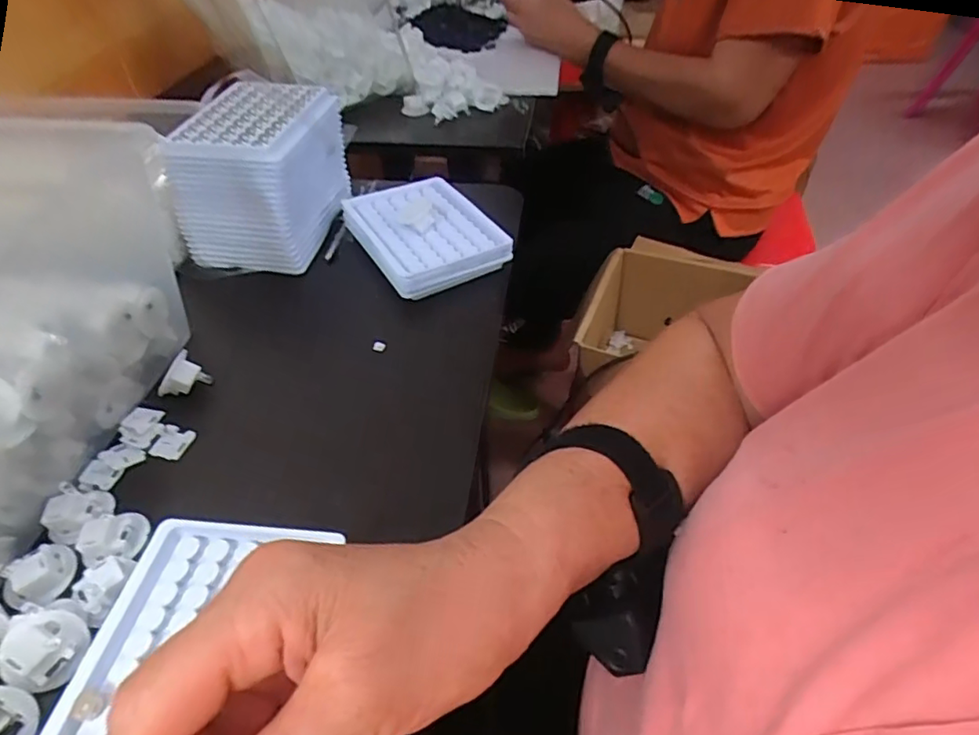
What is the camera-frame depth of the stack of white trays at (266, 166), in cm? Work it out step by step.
Opposite edges: (254, 81), (254, 272)
Actual size across the line of sight ≈ 15.6 cm
Size in the image = 272 - 81 = 191 px
Focal length ≈ 580 px
Distance = focal length · actual size / size in the image = 580 · 15.6 / 191 = 47.4 cm
